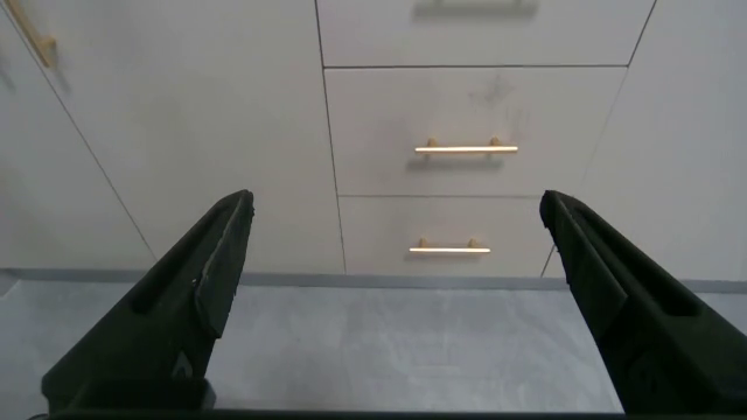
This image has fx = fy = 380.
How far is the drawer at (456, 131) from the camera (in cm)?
59.2
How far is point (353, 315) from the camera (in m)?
0.836
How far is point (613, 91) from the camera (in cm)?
54.4
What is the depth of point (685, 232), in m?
0.732
